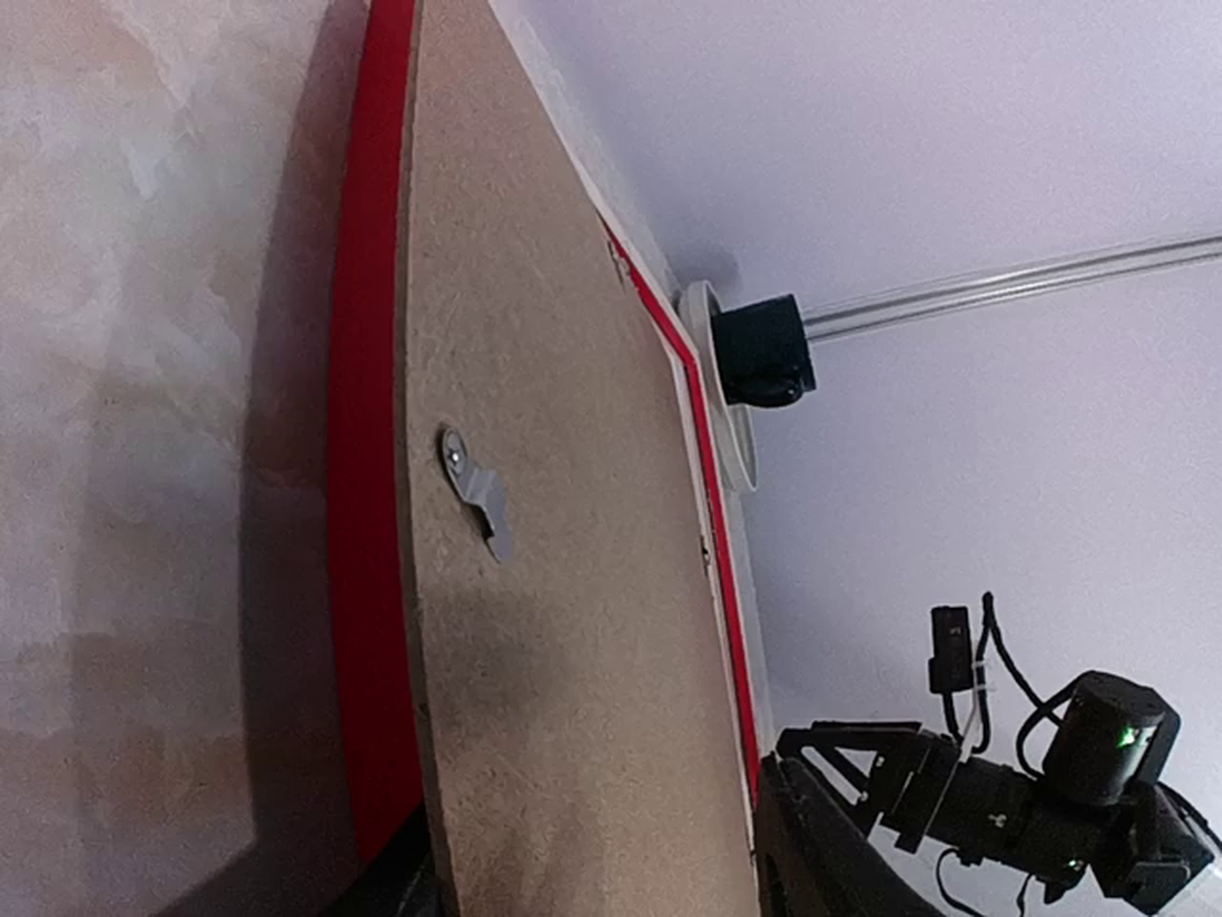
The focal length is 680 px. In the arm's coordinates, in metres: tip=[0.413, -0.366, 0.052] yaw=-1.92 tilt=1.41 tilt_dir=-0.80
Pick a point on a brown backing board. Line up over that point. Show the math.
Brown backing board: pixel (583, 778)
Going straight down, the gripper lands at: (544, 797)
Error right in the picture ~ 0.019 m
Error up in the picture ~ 0.007 m
Picture right, in the arm's axes = (cos(yaw), sin(yaw)) = (cos(-1.92), sin(-1.92)) = (-0.342, -0.940)
Picture up, in the arm's axes = (-sin(yaw), cos(yaw)) = (0.940, -0.342)
Move = error right * picture right + error up * picture up = 0.019 * (-0.342, -0.940) + 0.007 * (0.940, -0.342) = (0.000, -0.020) m
New position = tip + move = (0.413, -0.366) + (0.000, -0.020) = (0.413, -0.386) m
Distance to move = sqrt(0.000**2 + (-0.020)**2) = 0.02000 m
Lined up to begin with (within 0.02 m)? 0.02000 >= 0.02, so no
